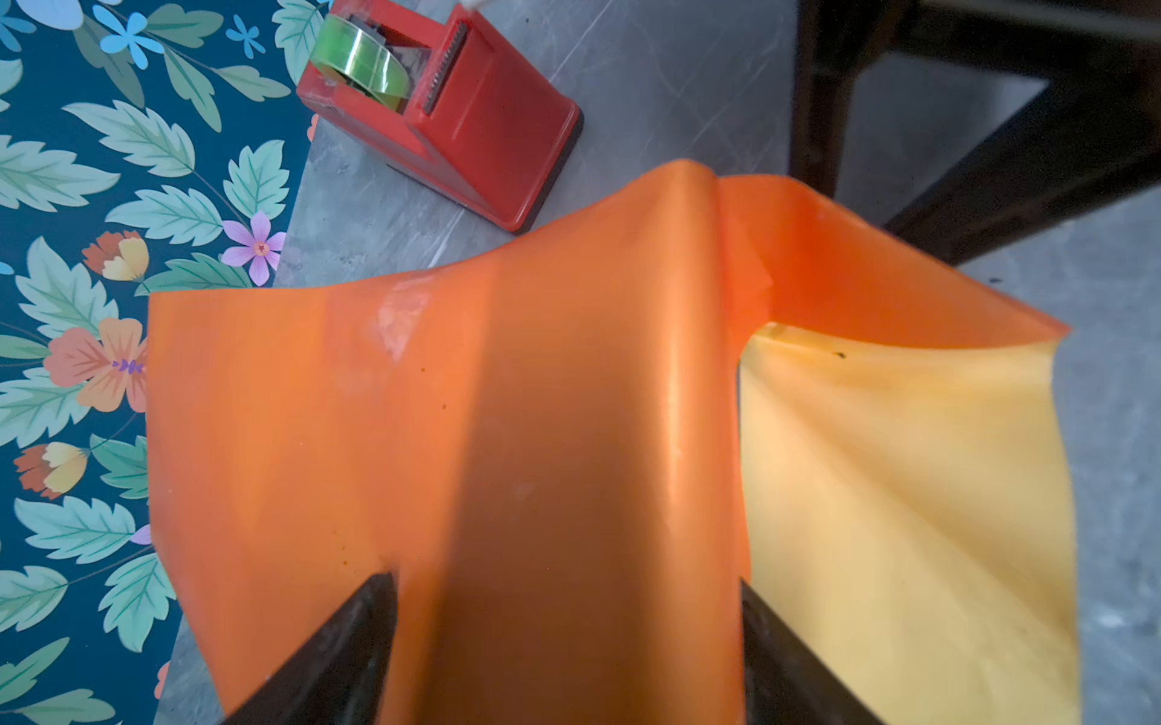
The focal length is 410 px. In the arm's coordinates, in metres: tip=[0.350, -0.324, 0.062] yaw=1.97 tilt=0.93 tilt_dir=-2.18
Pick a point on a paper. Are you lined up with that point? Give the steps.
Paper: pixel (533, 388)
Where the gripper would land if lowered vertically: (554, 603)
Offset right in the picture: about 0.006 m (measured in the arm's xy plane; from this camera angle, the point appears left of the landing spot)
Offset up in the picture: about 0.043 m
Picture right, in the arm's axes = (cos(yaw), sin(yaw)) = (cos(1.97), sin(1.97)) = (-0.389, 0.921)
Picture up, in the arm's axes = (-sin(yaw), cos(yaw)) = (-0.921, -0.389)
Move = offset right * picture right + offset up * picture up = 0.006 * (-0.389, 0.921) + 0.043 * (-0.921, -0.389) = (-0.042, -0.011) m
Target = tip + move = (0.350, -0.324) + (-0.042, -0.011) = (0.308, -0.335) m
Distance to move = sqrt((-0.042)^2 + (-0.011)^2) = 0.043 m
Lined up (within 0.02 m)? 0.043 >= 0.02, so no
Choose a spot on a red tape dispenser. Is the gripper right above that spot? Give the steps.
Red tape dispenser: pixel (440, 106)
Where the gripper would land if lowered vertically: (554, 603)
Offset right in the picture: about -0.044 m
Offset up in the picture: about 0.153 m
Picture right, in the arm's axes = (cos(yaw), sin(yaw)) = (cos(1.97), sin(1.97)) = (-0.389, 0.921)
Picture up, in the arm's axes = (-sin(yaw), cos(yaw)) = (-0.921, -0.389)
Move = offset right * picture right + offset up * picture up = -0.044 * (-0.389, 0.921) + 0.153 * (-0.921, -0.389) = (-0.124, -0.100) m
Target = tip + move = (0.350, -0.324) + (-0.124, -0.100) = (0.226, -0.424) m
Distance to move = sqrt((-0.124)^2 + (-0.100)^2) = 0.159 m
Lined up (within 0.02 m)? 0.159 >= 0.02, so no
